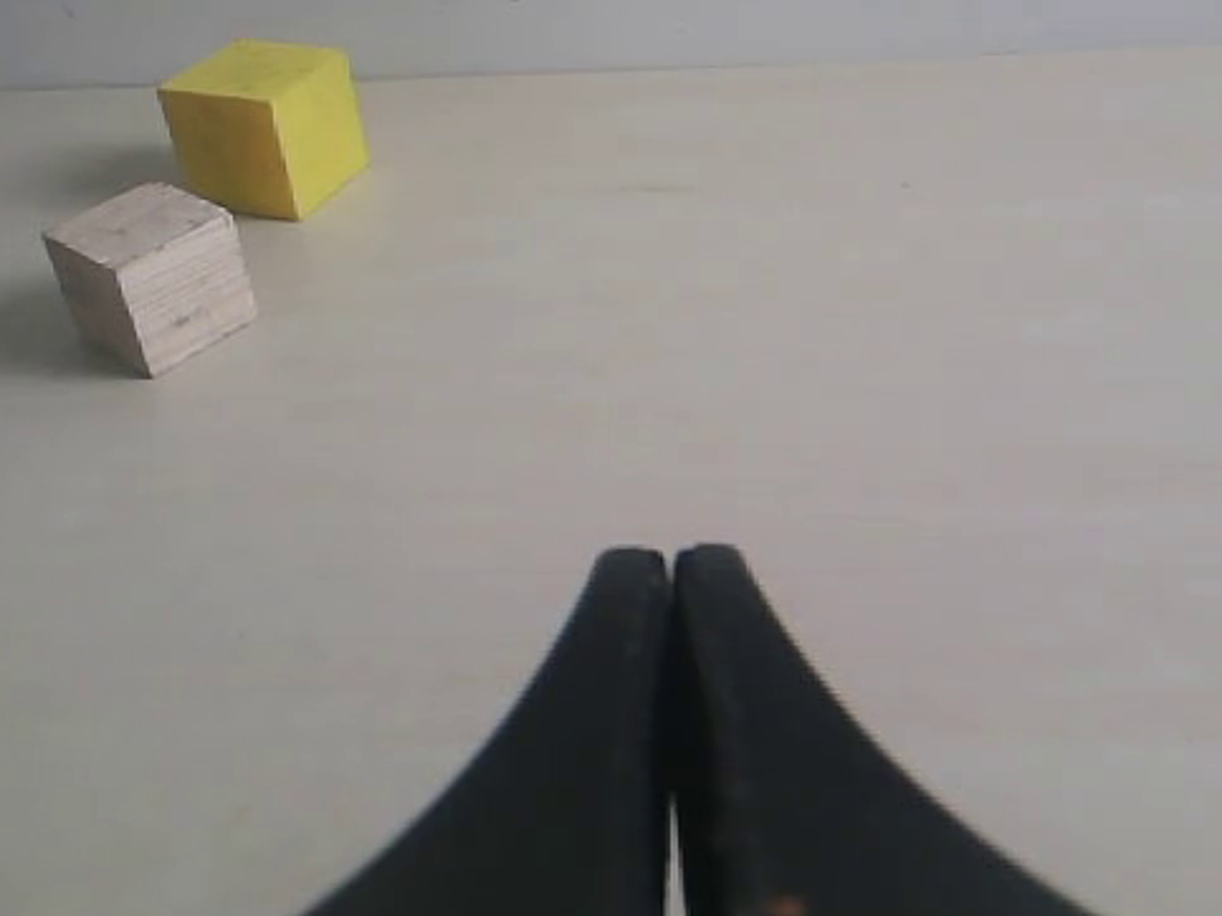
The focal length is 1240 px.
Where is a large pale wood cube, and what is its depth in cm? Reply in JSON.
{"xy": [148, 266], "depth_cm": 45.6}
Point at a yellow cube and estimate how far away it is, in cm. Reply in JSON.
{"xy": [261, 120], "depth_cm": 54.4}
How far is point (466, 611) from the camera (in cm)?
36.6
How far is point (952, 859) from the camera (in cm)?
6.9
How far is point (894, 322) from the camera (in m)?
0.475
